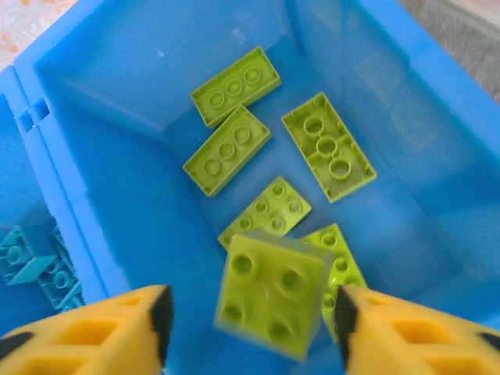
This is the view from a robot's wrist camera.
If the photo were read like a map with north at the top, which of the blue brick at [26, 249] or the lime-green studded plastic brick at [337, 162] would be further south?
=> the blue brick
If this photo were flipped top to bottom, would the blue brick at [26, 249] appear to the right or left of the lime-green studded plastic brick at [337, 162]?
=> left
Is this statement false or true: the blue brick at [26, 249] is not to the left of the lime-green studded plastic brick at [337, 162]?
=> false
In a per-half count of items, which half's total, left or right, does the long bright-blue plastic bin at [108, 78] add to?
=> left
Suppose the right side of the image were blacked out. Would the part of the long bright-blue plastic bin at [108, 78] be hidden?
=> no
